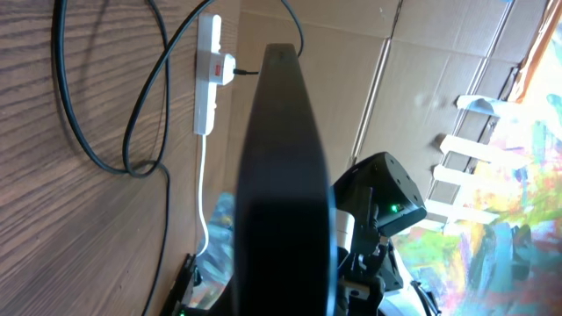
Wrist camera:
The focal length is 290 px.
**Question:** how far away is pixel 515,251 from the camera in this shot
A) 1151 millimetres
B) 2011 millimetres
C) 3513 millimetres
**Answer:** A

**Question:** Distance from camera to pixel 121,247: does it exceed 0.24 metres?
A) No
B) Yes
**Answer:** B

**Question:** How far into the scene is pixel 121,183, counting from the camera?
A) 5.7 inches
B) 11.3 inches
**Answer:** B

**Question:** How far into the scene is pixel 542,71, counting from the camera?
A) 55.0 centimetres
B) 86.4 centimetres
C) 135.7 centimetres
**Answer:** B

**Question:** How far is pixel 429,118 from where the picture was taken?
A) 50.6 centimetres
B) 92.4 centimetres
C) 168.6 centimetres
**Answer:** B

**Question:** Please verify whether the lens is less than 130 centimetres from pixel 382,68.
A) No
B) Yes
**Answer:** B

